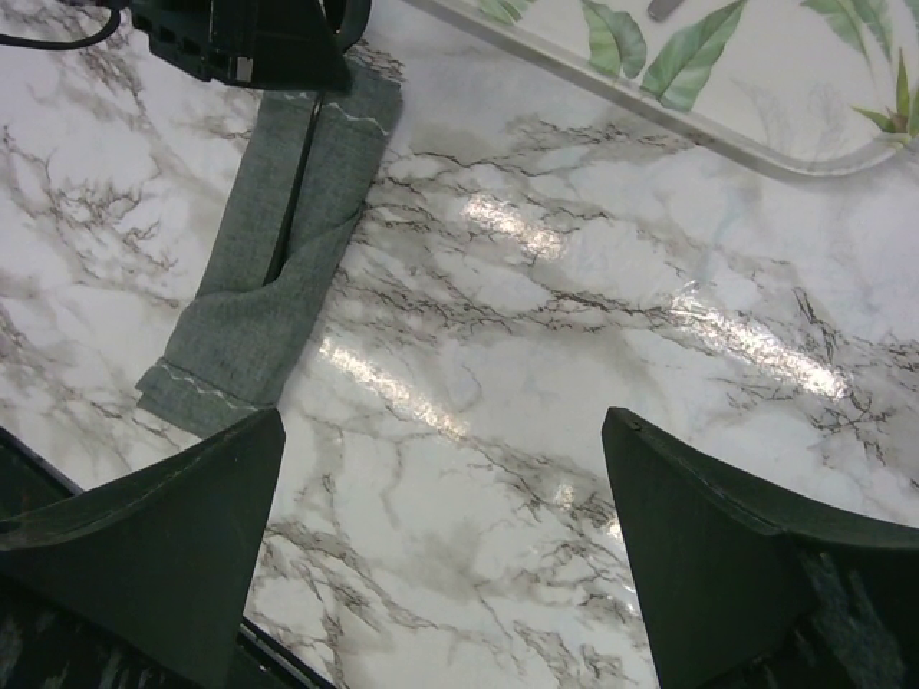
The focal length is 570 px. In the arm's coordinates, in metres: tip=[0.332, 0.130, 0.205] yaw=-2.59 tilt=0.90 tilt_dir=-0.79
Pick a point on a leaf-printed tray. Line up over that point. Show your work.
Leaf-printed tray: pixel (806, 85)
Going straight down, the gripper lands at: (544, 378)
Gap right in the picture: about 0.136 m
Gap up in the picture: about 0.150 m
Picture right, in the arm's axes = (cos(yaw), sin(yaw)) = (cos(-2.59), sin(-2.59)) = (-0.852, -0.524)
Picture up, in the arm's axes = (-sin(yaw), cos(yaw)) = (0.524, -0.852)
Move = gap right * picture right + gap up * picture up = 0.136 * (-0.852, -0.524) + 0.150 * (0.524, -0.852) = (-0.037, -0.199) m
New position = tip + move = (0.332, 0.130) + (-0.037, -0.199) = (0.295, -0.069) m
Length of the move = sqrt((-0.037)^2 + (-0.199)^2) = 0.202 m
Lined up to begin with (within 0.02 m)? 0.202 >= 0.02, so no
